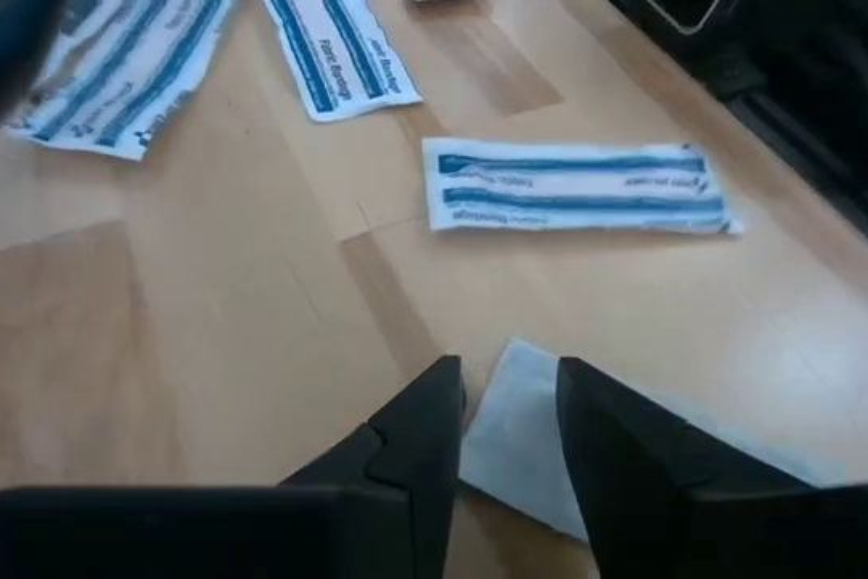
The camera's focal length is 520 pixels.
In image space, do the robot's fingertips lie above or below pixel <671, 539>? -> above
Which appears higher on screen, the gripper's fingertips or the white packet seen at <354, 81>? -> the white packet seen at <354, 81>
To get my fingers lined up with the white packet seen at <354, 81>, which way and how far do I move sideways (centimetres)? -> left: 4.1 centimetres
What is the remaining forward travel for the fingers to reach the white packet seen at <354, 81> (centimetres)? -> 6.2 centimetres
